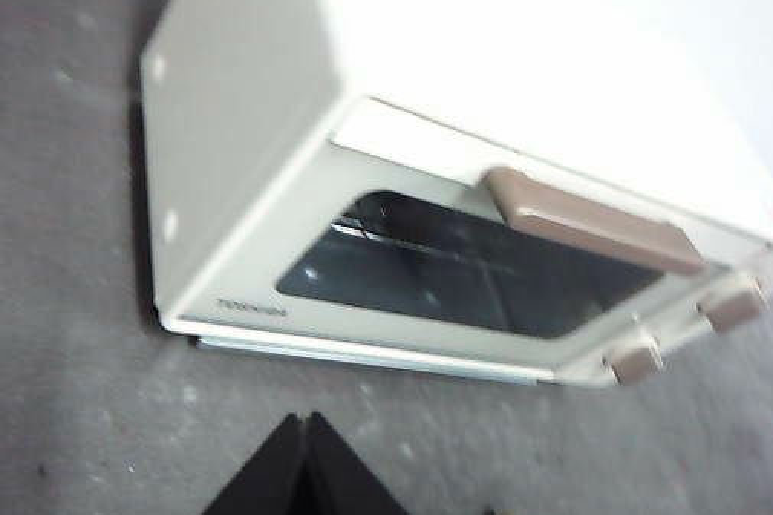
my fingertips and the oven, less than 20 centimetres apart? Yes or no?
yes

